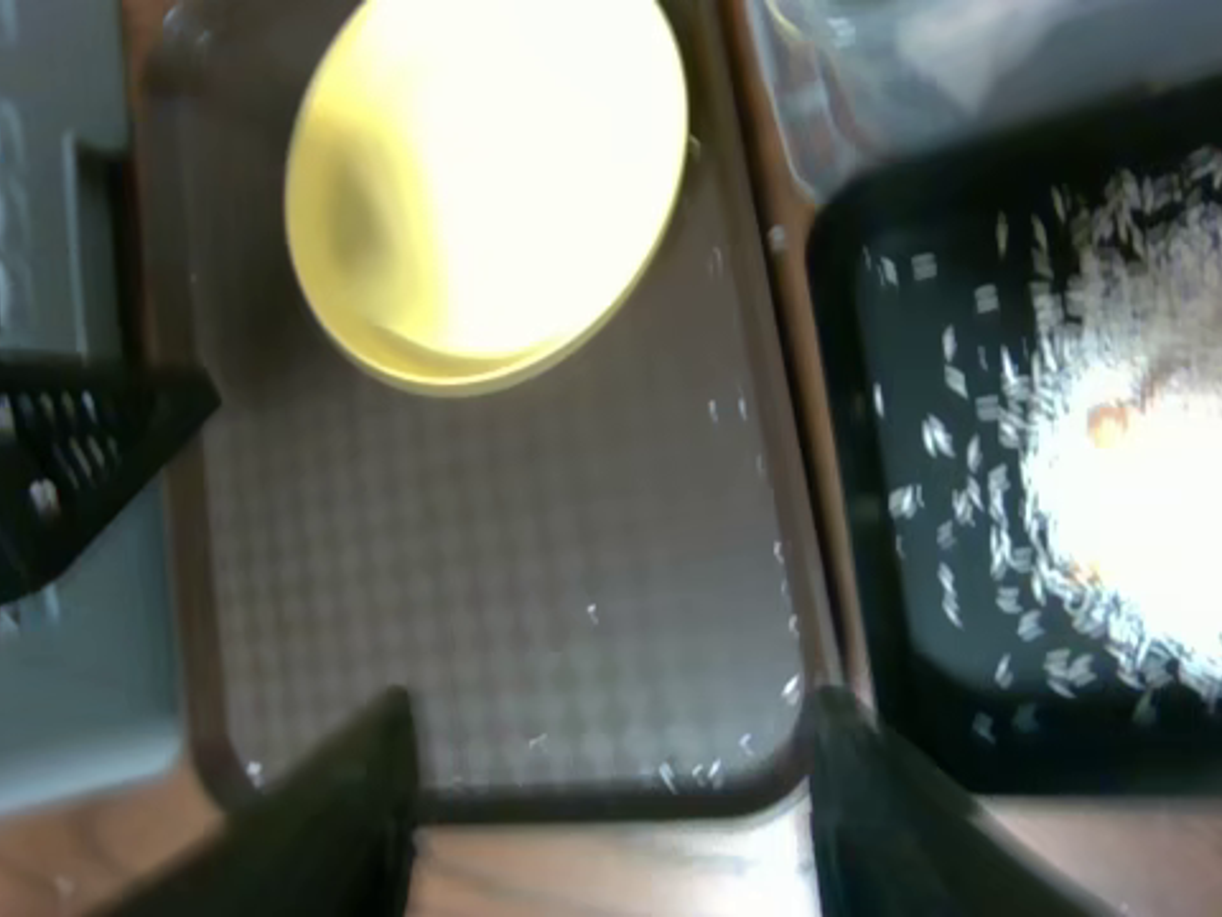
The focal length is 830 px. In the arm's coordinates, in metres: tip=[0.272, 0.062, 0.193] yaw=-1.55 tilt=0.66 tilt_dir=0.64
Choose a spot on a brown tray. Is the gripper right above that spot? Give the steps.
Brown tray: pixel (523, 551)
Going straight down, the gripper lands at: (844, 614)
Error right in the picture ≈ -0.124 m
Error up in the picture ≈ 0.018 m
Picture right, in the arm's axes = (cos(yaw), sin(yaw)) = (cos(-1.55), sin(-1.55)) = (0.021, -1.000)
Picture up, in the arm's axes = (-sin(yaw), cos(yaw)) = (1.000, 0.021)
Move = error right × picture right + error up × picture up = -0.124 × (0.021, -1.000) + 0.018 × (1.000, 0.021) = (0.015, 0.124) m
Target = tip + move = (0.272, 0.062) + (0.015, 0.124) = (0.287, 0.186) m
Length of the move = √(0.015² + 0.124²) = 0.125 m
Lined up (within 0.02 m)? 0.125 ≥ 0.02, so no
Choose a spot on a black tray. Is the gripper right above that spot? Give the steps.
Black tray: pixel (920, 207)
Going straight down, the gripper lands at: (844, 614)
Error right in the picture ≈ 0.027 m
Error up in the picture ≈ 0.129 m
Picture right, in the arm's axes = (cos(yaw), sin(yaw)) = (cos(-1.55), sin(-1.55)) = (0.021, -1.000)
Picture up, in the arm's axes = (-sin(yaw), cos(yaw)) = (1.000, 0.021)
Move = error right × picture right + error up × picture up = 0.027 × (0.021, -1.000) + 0.129 × (1.000, 0.021) = (0.130, -0.024) m
Target = tip + move = (0.272, 0.062) + (0.130, -0.024) = (0.402, 0.038) m
Length of the move = √(0.130² + (-0.024)²) = 0.132 m
Lined up (within 0.02 m)? 0.132 ≥ 0.02, so no
